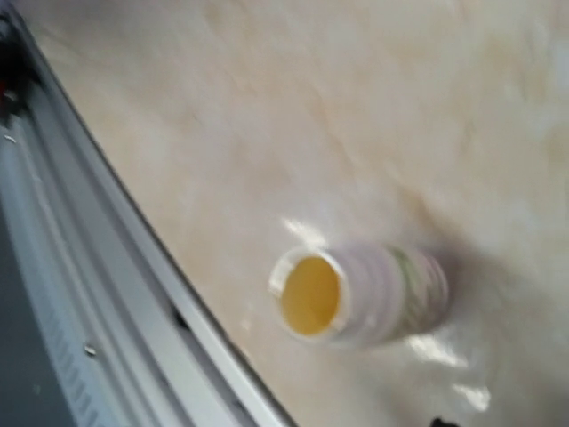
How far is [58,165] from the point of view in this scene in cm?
32.2

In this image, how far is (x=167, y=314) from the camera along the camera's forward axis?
209 mm

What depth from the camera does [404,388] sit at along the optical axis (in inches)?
5.14

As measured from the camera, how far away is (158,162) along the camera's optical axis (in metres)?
0.23

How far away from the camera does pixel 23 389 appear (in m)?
0.30

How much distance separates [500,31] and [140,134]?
195mm

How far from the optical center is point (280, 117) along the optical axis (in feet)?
0.60

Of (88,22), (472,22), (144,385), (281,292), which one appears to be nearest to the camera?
(281,292)

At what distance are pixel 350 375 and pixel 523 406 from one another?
55 millimetres

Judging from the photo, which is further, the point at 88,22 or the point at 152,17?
the point at 88,22

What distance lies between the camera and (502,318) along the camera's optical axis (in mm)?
116

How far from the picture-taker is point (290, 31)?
0.19m

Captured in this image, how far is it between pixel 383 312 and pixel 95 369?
197 millimetres

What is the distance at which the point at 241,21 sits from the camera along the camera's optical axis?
212 mm

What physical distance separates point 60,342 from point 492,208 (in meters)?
0.26

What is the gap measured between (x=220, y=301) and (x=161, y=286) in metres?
0.04

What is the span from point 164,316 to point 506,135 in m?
0.17

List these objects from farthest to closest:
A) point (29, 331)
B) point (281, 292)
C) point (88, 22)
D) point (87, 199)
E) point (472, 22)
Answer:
point (88, 22) → point (29, 331) → point (87, 199) → point (472, 22) → point (281, 292)

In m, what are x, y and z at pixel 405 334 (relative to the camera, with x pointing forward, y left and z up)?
(0.115, -0.033, -0.032)

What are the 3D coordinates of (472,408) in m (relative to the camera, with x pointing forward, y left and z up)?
(0.117, -0.054, -0.055)

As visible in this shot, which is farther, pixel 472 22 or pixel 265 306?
pixel 265 306

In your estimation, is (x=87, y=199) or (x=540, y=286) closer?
(x=540, y=286)

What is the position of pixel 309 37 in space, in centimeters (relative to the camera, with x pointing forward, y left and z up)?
(18.1, -1.2, 7.3)
